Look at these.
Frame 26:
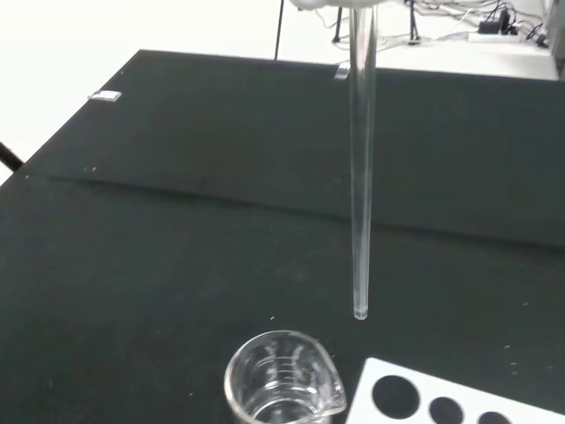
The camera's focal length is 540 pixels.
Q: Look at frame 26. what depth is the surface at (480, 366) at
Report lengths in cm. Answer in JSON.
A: {"value_cm": 44.6}
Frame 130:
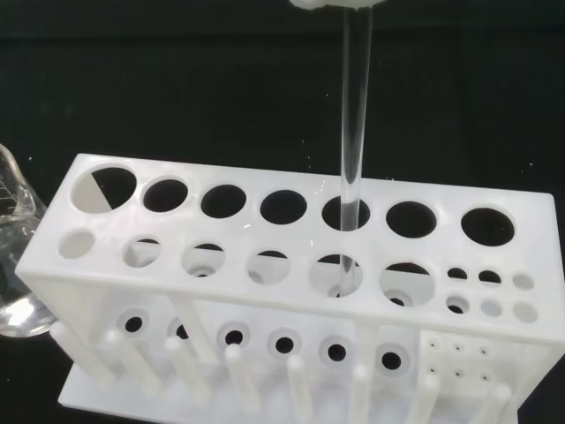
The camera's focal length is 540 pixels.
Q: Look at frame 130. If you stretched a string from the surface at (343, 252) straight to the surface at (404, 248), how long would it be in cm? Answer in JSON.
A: {"value_cm": 2.6}
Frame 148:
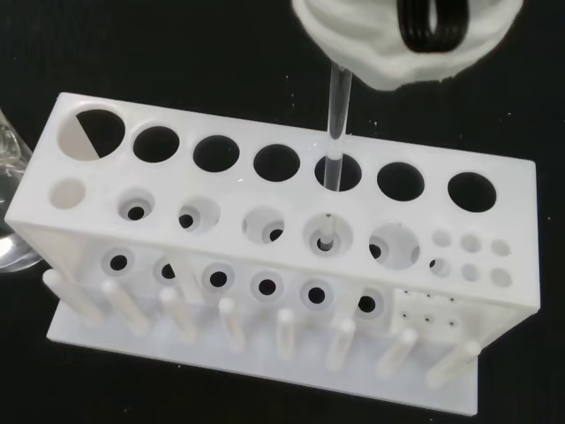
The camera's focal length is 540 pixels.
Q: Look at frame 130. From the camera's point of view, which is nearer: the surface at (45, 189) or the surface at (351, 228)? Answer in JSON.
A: {"value": "surface at (351, 228)"}
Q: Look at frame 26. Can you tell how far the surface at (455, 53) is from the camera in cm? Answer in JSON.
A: {"value_cm": 242.2}
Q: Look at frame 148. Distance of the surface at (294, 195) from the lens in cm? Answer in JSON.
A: {"value_cm": 24.1}
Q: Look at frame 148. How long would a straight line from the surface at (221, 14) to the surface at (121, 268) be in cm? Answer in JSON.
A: {"value_cm": 21.0}
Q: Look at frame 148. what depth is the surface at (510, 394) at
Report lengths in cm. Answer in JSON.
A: {"value_cm": 29.0}
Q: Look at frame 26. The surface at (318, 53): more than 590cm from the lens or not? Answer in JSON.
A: {"value": false}
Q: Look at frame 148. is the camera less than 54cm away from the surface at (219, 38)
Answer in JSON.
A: {"value": true}
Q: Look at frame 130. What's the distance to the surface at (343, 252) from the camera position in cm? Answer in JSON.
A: {"value_cm": 22.9}
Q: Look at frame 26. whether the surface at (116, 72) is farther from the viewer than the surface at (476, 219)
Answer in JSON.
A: {"value": true}
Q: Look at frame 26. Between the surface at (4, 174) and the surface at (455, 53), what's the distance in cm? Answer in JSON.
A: {"value_cm": 217.5}
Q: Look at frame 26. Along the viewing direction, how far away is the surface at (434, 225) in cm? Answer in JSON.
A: {"value_cm": 56.5}
